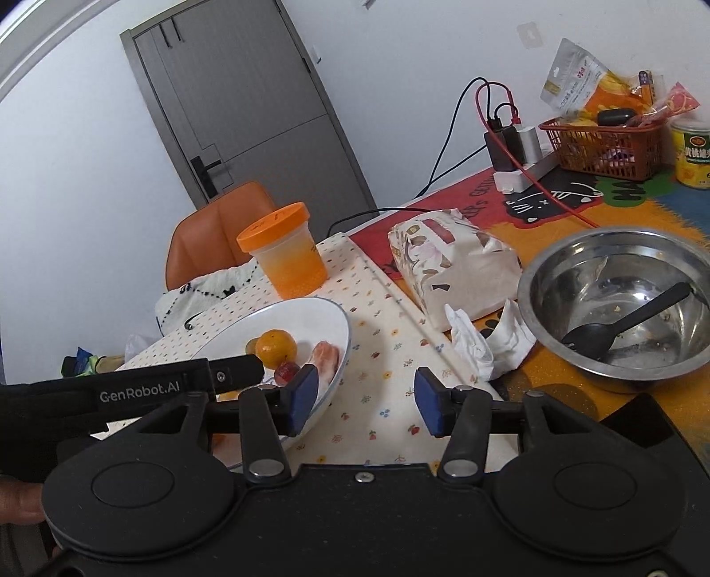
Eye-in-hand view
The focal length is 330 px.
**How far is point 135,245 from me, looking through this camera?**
146.0 cm.

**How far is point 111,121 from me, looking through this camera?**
118.2 cm.

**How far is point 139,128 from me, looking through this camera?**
126.4 cm.

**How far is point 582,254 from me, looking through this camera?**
20.5 cm.

